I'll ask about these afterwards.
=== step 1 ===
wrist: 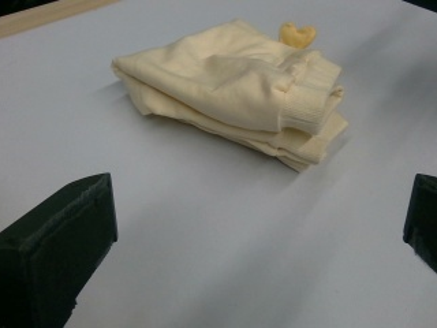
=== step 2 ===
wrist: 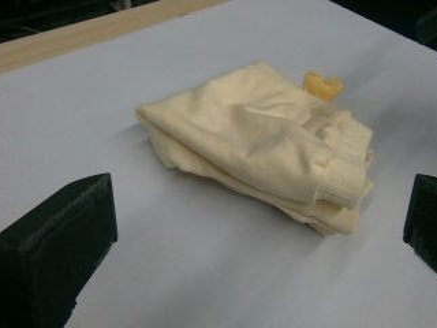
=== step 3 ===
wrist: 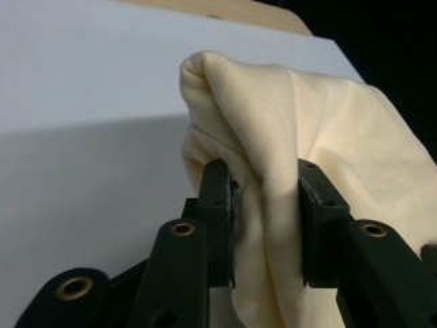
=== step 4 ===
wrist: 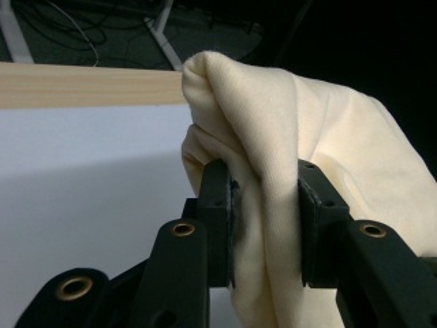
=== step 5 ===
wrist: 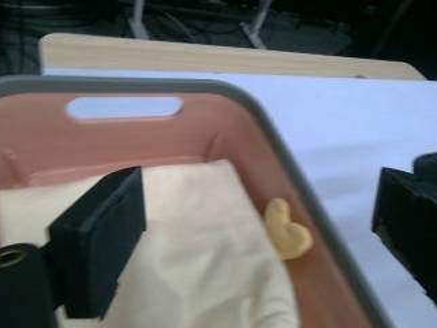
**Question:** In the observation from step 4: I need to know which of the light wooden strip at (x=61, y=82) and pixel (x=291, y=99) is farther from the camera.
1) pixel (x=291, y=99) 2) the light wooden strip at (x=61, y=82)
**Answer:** 2)

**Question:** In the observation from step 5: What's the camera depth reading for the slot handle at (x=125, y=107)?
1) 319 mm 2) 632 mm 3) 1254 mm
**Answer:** 1)

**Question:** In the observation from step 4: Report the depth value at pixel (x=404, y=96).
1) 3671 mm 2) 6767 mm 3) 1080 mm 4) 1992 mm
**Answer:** 3)

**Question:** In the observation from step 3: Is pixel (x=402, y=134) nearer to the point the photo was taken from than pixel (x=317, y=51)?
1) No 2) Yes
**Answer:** 2)

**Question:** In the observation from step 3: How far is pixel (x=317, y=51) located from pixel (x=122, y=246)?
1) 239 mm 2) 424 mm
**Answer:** 2)

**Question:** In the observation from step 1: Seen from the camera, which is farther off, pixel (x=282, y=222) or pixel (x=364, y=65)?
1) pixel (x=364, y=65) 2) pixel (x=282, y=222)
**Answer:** 1)

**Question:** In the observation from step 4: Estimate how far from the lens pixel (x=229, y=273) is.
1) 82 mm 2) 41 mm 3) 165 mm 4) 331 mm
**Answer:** 1)

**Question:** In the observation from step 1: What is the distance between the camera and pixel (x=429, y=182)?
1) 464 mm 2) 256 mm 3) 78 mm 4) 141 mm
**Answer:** 3)

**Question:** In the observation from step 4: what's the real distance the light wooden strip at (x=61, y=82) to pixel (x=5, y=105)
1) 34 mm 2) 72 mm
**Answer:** 2)

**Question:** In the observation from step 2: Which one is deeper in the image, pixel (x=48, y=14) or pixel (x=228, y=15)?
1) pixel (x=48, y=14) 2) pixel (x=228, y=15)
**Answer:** 1)

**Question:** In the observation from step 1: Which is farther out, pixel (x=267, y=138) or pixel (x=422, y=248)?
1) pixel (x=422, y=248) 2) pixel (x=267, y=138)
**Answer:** 2)

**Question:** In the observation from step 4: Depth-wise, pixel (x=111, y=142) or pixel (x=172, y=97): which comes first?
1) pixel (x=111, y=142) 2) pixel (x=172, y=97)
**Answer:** 1)

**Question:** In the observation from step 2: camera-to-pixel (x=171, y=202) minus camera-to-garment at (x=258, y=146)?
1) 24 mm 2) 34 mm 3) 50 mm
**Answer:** 2)

